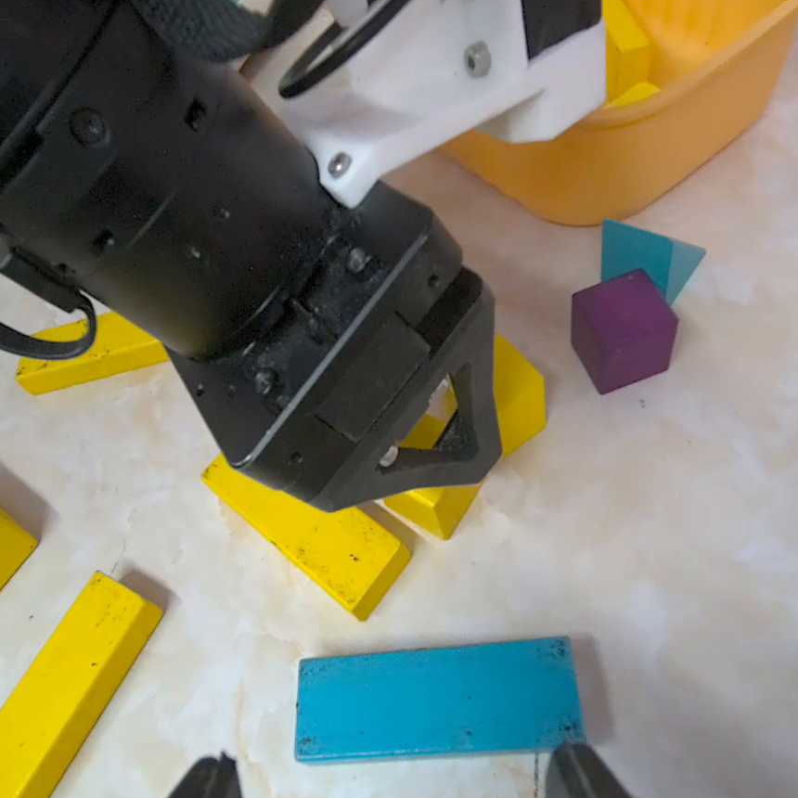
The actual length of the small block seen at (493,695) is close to 8.9 cm.
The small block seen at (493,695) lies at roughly 19.4 cm from the camera.
